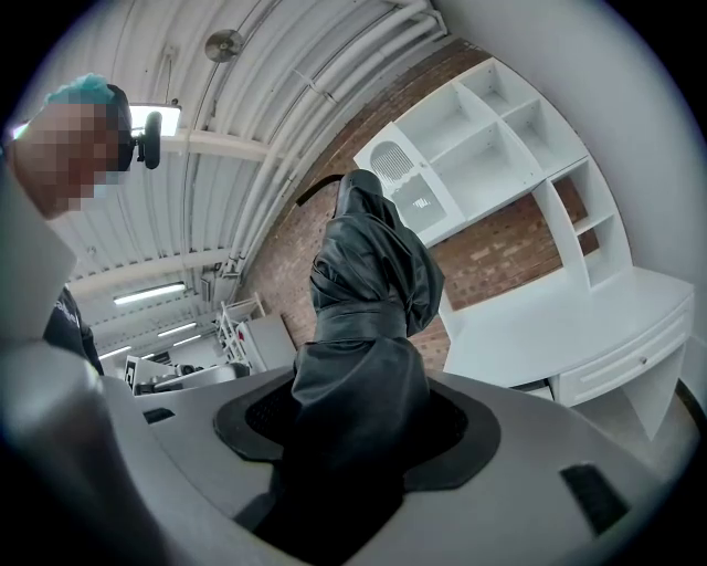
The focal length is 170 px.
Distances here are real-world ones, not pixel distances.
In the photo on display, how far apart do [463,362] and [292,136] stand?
2.091m

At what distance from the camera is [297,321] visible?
205.0cm

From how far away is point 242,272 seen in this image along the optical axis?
280.9 cm

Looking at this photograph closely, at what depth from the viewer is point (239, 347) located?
6.445 feet

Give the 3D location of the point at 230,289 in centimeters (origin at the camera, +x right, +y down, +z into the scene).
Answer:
(-261.7, 6.0, 303.0)

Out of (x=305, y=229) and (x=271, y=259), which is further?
(x=271, y=259)

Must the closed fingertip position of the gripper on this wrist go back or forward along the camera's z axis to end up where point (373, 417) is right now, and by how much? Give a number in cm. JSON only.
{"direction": "back", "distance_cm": 4.8}

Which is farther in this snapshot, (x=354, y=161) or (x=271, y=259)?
(x=271, y=259)

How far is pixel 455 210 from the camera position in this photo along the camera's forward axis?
1.936 ft

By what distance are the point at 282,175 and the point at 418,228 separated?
134.9 cm

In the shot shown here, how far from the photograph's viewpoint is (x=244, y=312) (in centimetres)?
248.5

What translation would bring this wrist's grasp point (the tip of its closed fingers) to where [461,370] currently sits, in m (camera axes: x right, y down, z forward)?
(0.401, 0.260, 0.408)

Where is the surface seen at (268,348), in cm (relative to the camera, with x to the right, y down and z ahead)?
(-106.3, 77.7, 186.3)

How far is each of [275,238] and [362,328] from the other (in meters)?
2.221

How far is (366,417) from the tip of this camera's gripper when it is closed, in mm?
49

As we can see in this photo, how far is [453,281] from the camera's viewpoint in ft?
3.061

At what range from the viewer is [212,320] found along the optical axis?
3510 millimetres

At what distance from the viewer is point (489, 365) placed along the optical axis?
0.452 meters

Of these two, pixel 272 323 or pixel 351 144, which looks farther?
pixel 272 323

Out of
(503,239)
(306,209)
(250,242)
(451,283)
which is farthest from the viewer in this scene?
(250,242)

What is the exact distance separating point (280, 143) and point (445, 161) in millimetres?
1187

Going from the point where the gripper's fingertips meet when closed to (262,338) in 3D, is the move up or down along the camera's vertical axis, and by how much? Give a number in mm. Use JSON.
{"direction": "down", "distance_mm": 600}

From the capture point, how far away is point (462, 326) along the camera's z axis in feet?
2.766

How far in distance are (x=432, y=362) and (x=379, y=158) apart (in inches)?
54.64

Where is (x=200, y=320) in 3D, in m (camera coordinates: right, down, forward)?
(-3.957, 0.868, 3.324)

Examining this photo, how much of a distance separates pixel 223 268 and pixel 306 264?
1.813 meters

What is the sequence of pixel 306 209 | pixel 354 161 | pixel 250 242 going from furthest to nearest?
pixel 250 242 > pixel 306 209 > pixel 354 161
